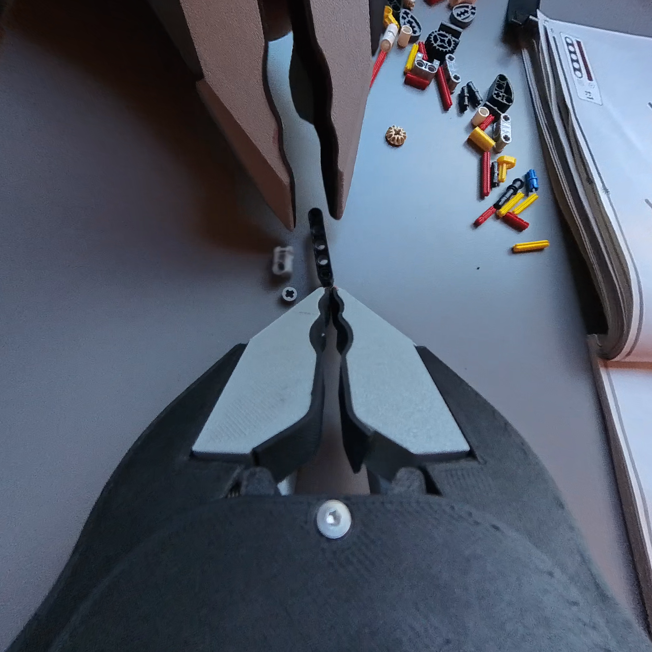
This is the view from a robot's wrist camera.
Question: Distance from camera to the grey table at (97, 196): does it exceed 3 inches?
A: Yes
B: No
Answer: A

Question: Depth to the spot at (30, 45), please.
A: 6.2 inches
B: 3.9 inches
Answer: A

Question: Work out how far the spot at (416, 42) is from the camera's viewpoint.
A: 3.6 inches
B: 1.7 inches
C: 7.8 inches
Answer: C

Question: Depth check: which is nearer the camera, the spot at (433, 101) or the spot at (103, 86)?
A: the spot at (433, 101)
B: the spot at (103, 86)
Answer: B

Question: Depth to the spot at (47, 388), please.
A: 5.1 inches
B: 16.0 inches
C: 9.0 inches
D: 28.5 inches
Answer: A

Question: Any idea how far the grey table at (97, 196) is from the spot at (520, 221)?
A: 9.3 inches
B: 4.7 inches
Answer: A

Question: Find the distance between the spot at (464, 248) and the camera.
A: 12.3 inches
B: 6.7 inches
C: 3.7 inches
Answer: B

